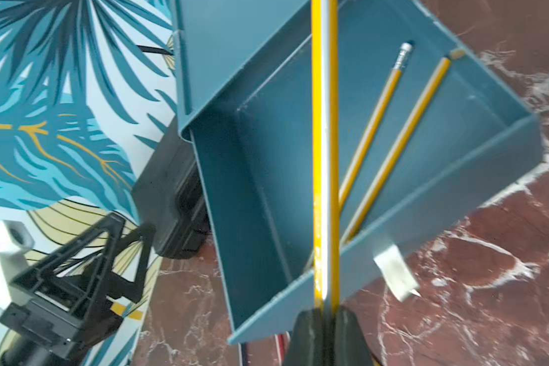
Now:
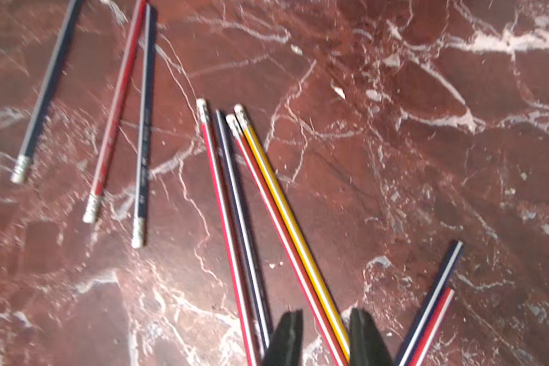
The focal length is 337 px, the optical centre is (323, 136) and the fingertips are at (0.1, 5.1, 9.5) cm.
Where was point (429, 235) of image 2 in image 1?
out of view
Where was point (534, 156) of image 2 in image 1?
out of view
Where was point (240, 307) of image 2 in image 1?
out of view
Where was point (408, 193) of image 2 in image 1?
[507, 361]
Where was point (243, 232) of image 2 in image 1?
out of view
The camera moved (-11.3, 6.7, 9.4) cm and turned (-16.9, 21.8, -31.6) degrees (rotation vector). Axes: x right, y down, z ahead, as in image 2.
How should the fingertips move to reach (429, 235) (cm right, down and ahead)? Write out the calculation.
Same point in image 1: out of view, so can't triangulate
Depth ≈ 23.7 cm
Right of the camera ≈ 7.4 cm
Down from the camera ≈ 6.5 cm
From the fingertips = (right, down, depth) − fingertips = (7.4, 6.5, 23.7) − (0.1, 5.1, 9.5) = (7.3, 1.4, 14.2) cm
Is that point where the fingertips would close? no
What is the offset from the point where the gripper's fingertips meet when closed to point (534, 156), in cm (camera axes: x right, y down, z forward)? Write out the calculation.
Same point in image 1: out of view, so can't triangulate
Depth ≈ 24.6 cm
Right of the camera = (x − centre x) × depth ÷ focal length = (534 − 323) × 24.6 ÷ 337 = 15.4 cm
Down from the camera = (y − centre y) × depth ÷ focal length = (156 − 136) × 24.6 ÷ 337 = 1.5 cm
From the fingertips = (right, down, depth) − fingertips = (15.4, 1.5, 24.6) − (0.1, 5.1, 9.5) = (15.3, -3.6, 15.1) cm
Is that point where the fingertips would close? no
